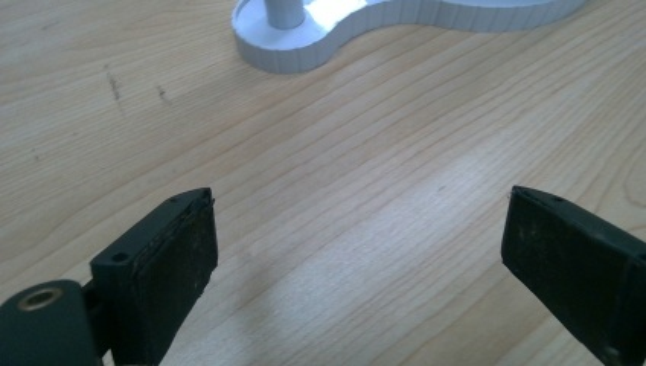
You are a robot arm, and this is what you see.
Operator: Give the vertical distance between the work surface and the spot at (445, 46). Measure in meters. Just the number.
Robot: 0.000
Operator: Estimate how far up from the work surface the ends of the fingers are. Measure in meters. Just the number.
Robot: 0.021
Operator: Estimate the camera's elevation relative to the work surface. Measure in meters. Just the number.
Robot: 0.124
